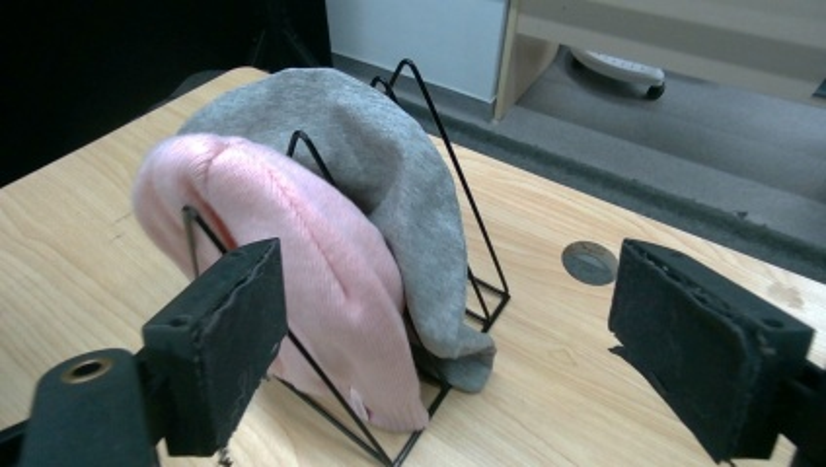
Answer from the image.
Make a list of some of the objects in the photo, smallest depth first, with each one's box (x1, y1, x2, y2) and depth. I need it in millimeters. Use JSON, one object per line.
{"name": "pink knit beanie", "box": [132, 134, 429, 432], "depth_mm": 186}
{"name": "gray knit beanie", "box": [179, 68, 495, 391], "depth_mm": 209}

